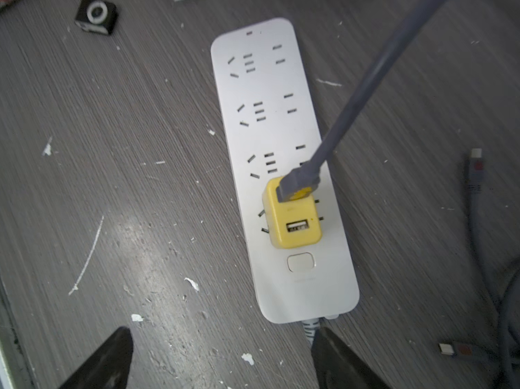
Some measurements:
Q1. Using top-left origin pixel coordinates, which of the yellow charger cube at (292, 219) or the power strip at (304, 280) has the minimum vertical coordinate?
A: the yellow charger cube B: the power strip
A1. A

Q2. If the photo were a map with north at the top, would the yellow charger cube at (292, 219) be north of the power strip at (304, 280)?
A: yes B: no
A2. A

